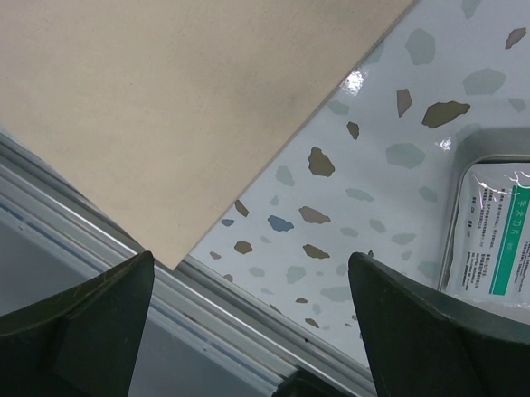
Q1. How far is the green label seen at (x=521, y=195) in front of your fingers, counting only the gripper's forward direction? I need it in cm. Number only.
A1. 3.6

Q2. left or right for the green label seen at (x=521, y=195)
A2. right

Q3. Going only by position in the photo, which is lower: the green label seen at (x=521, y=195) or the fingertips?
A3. the fingertips

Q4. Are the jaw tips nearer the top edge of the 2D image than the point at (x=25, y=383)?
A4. yes

